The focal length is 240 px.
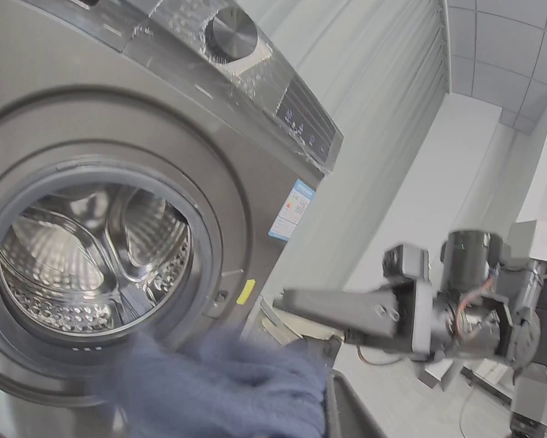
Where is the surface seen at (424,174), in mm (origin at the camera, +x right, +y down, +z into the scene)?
(1628, -535, 2252)

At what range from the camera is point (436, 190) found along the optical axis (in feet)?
7.05

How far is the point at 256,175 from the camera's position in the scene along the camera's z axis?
0.35 meters

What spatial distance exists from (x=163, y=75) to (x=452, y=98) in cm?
333.6

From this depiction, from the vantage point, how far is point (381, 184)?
1980 mm

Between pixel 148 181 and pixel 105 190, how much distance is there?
0.31 metres

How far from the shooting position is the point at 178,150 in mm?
269

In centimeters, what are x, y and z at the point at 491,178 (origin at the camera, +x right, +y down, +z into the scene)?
(238.9, -53.1, 194.6)

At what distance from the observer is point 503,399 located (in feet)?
3.98

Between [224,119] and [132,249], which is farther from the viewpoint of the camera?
[132,249]

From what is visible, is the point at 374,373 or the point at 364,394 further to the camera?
the point at 374,373

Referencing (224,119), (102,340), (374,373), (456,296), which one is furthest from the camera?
(374,373)

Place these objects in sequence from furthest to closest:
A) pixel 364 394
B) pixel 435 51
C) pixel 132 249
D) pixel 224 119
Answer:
1. pixel 435 51
2. pixel 364 394
3. pixel 132 249
4. pixel 224 119

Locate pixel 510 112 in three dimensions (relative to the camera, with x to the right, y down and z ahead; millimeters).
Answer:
(2656, -1358, 1785)

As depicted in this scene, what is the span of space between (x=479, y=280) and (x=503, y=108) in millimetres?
3286

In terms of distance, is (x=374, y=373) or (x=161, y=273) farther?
(x=374, y=373)

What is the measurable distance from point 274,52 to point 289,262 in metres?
1.37

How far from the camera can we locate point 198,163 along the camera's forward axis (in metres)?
0.29

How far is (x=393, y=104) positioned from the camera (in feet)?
5.15

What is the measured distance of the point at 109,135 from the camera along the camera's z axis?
0.21 m

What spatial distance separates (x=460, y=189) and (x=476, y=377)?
199.9 centimetres

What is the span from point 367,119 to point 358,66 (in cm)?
37.1

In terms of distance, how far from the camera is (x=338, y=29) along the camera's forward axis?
37.66 inches
